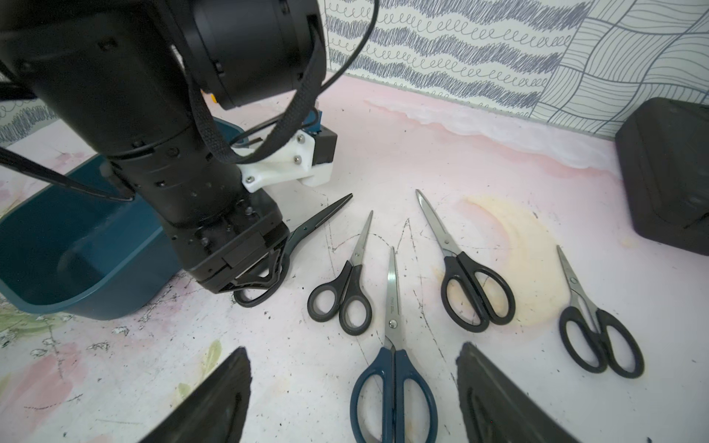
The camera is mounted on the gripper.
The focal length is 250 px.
Which is the far one, the surface at (595, 328) or the surface at (126, 215)?
surface at (126, 215)
Tell me how far it is between the surface at (505, 343) and the surface at (155, 103). I need it in millimeters.
302
Estimate the camera's range to the surface at (505, 343). I need it in millimeters.
225
How far away from the viewer does the surface at (150, 292) sit (millimeters)?
251
camera to the surface at (190, 427) distance pls
I need it in millimeters.
62
